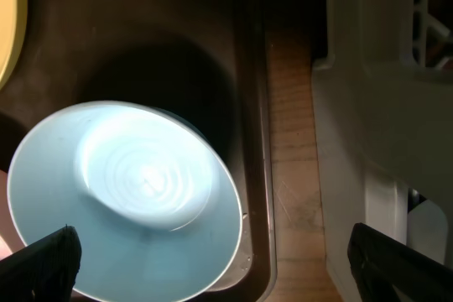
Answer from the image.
Query: Distance, please: fingertips to the blue bowl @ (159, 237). Tell me briefly.
Result: Roughly 10.1cm.
Query: my fingertips and the brown serving tray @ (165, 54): how far apart? Tell me briefly.
Result: The gap is 10.9cm.
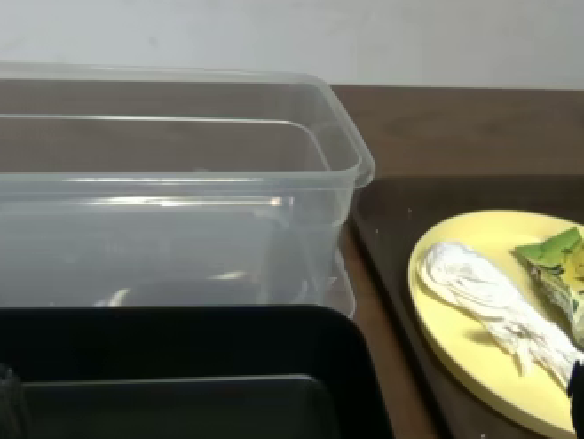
Query: Distance, please: fingertips to the yellow plate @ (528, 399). Tell me briefly.
Result: Roughly 24.5cm.
Query: my fingertips and the black tray @ (205, 406): how far apart? Tell me briefly.
Result: The gap is 19.5cm.
